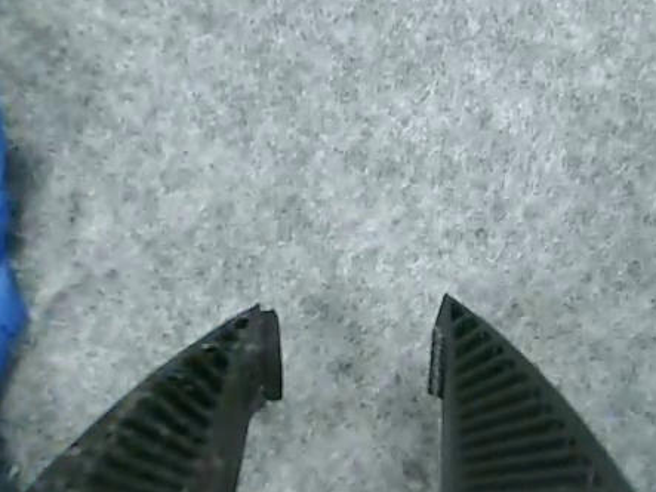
Question: At what distance from the camera does the point at x=268, y=412 appear in centimeters?
Answer: 14.9cm

Question: quick q: the point at x=218, y=3 under 8cm from the cam?
Answer: no

Question: Looking at this photo, what's the depth of the point at x=452, y=153 in centimeters?
Answer: 15.3cm

Question: Please compute the straight-line distance between the point at x=452, y=153 and the point at x=218, y=3. Use centimeters.
Answer: 6.0cm

Question: How far off is the point at x=178, y=230 from the point at x=132, y=440 in centimeters?
Answer: 5.6cm

Question: Please report the distance between the lens and the point at x=110, y=400. Use centimeters.
Answer: 14.1cm

